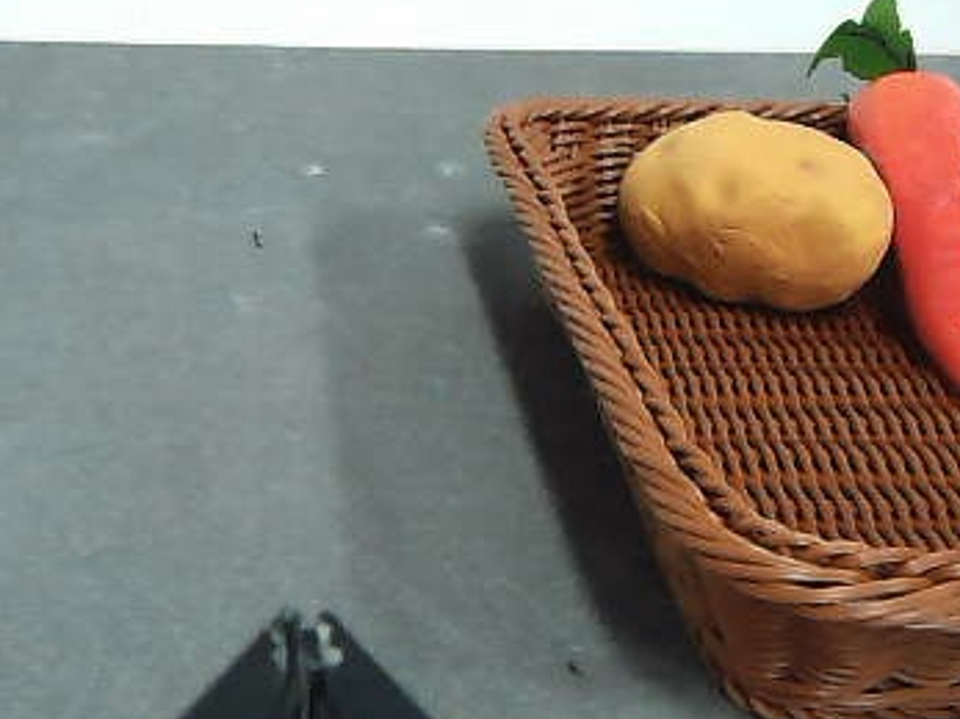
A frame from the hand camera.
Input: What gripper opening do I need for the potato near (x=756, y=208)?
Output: Around 0.061m across.
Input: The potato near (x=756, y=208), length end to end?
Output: It measures roughly 0.089m.
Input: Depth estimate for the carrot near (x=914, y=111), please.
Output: About 0.444m from the camera.
